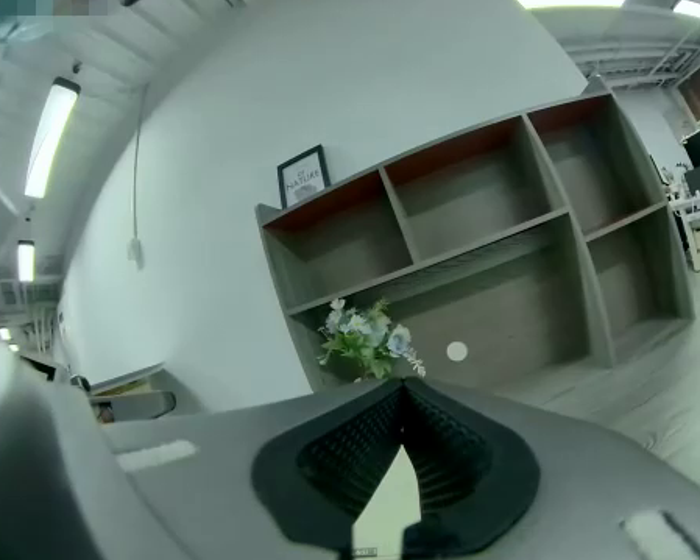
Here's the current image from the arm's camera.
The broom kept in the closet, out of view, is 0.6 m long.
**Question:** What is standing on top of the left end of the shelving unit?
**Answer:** It is a dark-framed picture with writing on it.

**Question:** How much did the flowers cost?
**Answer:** Can't tell from the photo.

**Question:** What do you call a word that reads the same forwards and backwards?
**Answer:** A word that reads the same both ways is called a palindrome.

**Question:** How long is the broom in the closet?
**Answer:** 0.6 m

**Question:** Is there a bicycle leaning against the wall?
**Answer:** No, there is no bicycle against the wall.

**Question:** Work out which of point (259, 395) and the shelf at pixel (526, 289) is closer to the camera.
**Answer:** The shelf at pixel (526, 289)

